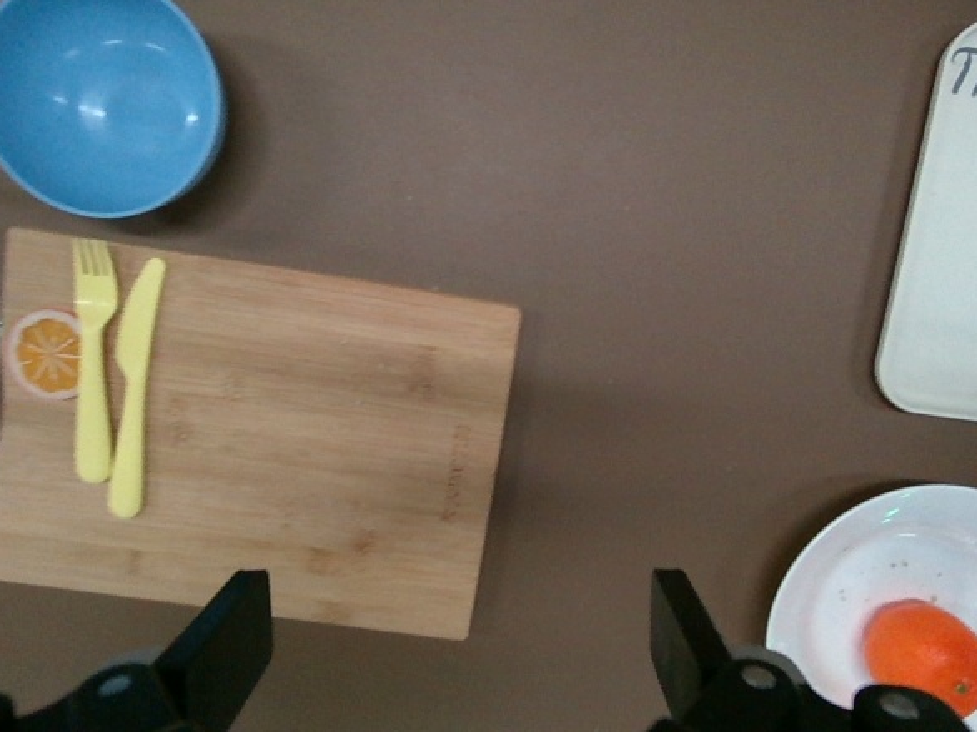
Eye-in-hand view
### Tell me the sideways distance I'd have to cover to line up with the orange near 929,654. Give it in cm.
29.4 right

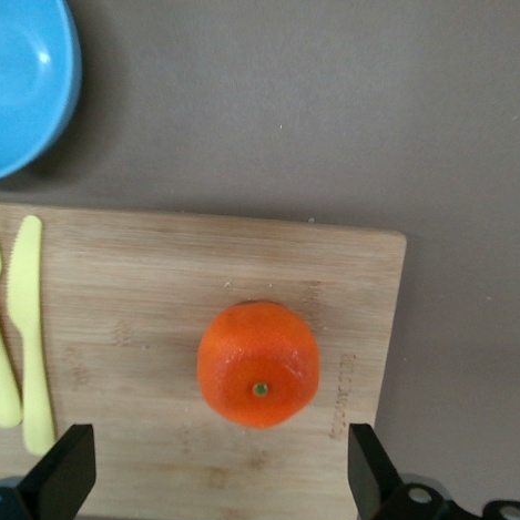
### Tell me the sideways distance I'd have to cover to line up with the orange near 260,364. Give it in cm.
1.6 right

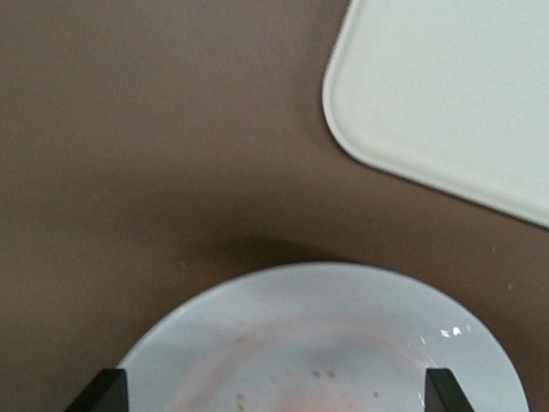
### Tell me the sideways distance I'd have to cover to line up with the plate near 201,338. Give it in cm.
4.4 left

